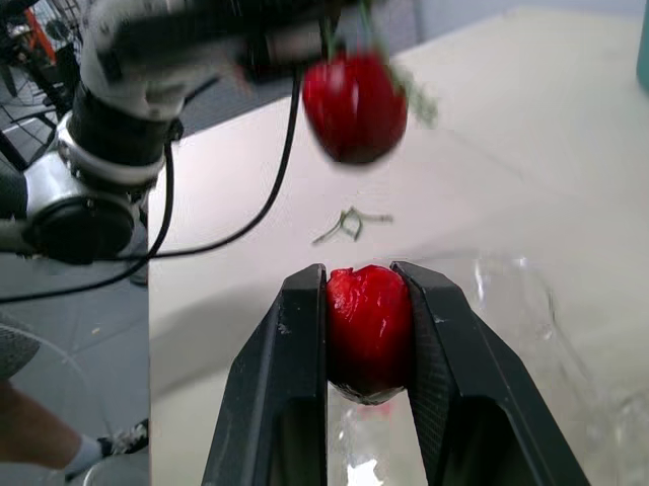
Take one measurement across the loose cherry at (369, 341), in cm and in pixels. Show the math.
True span ≈ 2.8 cm
Endpoints: (369, 265), (369, 404)
Span in the image = 404 - 265 = 139 px
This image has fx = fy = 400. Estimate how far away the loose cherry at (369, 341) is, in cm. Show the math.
Depth = focal length · true span / span in the image = 400 · 2.8 / 139 = 8.1 cm
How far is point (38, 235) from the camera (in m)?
0.255
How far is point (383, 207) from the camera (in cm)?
40.1
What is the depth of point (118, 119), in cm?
23.6
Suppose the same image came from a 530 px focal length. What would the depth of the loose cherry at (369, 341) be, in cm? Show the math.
Depth = focal length · true span / span in the image = 530 · 2.8 / 139 = 10.7 cm
